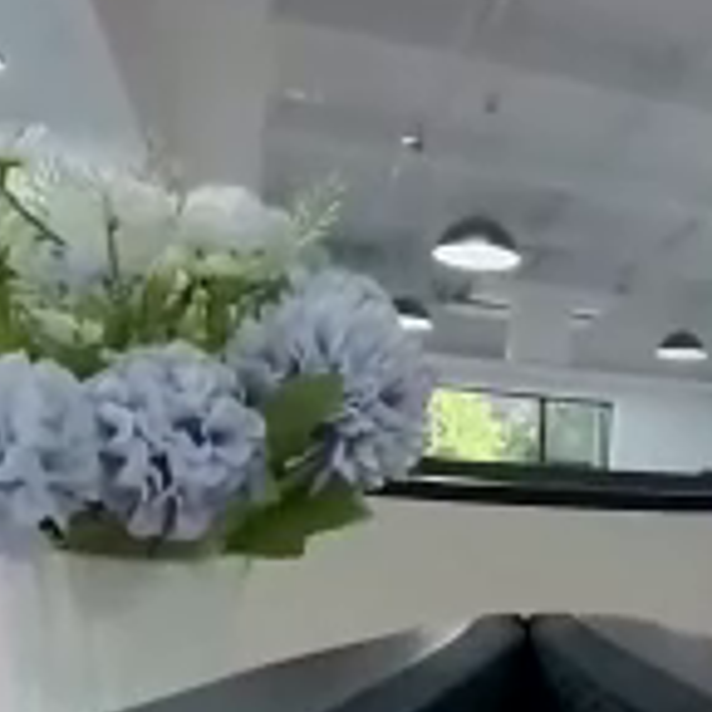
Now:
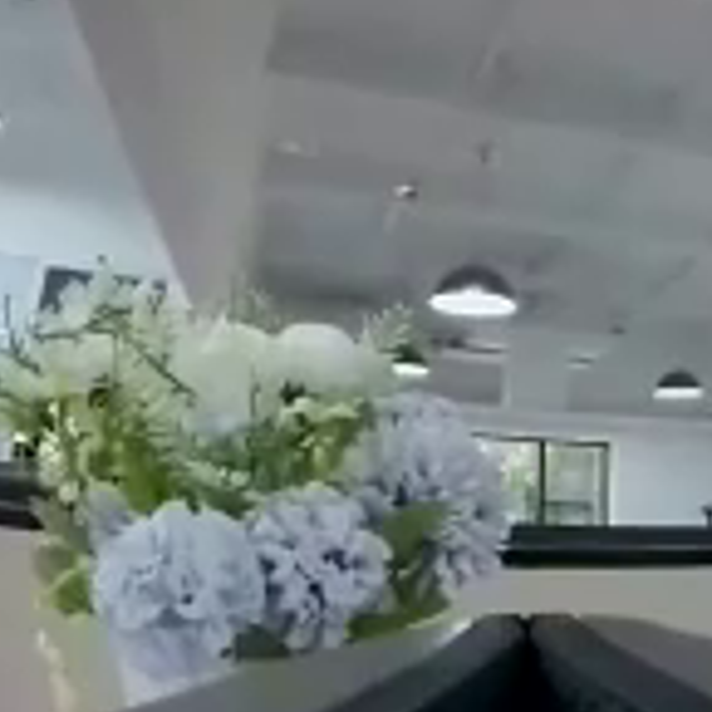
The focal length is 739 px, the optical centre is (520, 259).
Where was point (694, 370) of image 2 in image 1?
[698, 332]
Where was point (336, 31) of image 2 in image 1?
out of view
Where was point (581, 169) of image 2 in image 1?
[590, 124]
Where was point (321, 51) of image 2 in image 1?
out of view
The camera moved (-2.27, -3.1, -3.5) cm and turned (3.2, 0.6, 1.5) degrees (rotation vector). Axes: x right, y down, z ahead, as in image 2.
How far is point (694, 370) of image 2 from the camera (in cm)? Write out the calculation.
Same point in image 1: (698, 332)
Lens distortion: small
Without the rotation = (698, 332) rotated by (-3.2, -0.6, -1.5) degrees = (693, 369)
Parallax in x = 693 - 694 = -1 px, too small to triangulate
Depth by eye: about 649.7 cm
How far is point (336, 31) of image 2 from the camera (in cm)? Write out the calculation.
Same point in image 1: out of view, so can't triangulate
Depth by eye: about 394.4 cm
